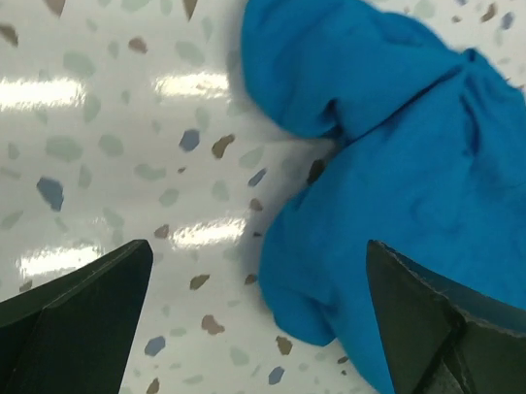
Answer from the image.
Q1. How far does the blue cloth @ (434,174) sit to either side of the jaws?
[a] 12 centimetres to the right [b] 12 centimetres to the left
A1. a

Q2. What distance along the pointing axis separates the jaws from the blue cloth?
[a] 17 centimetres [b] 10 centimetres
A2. b

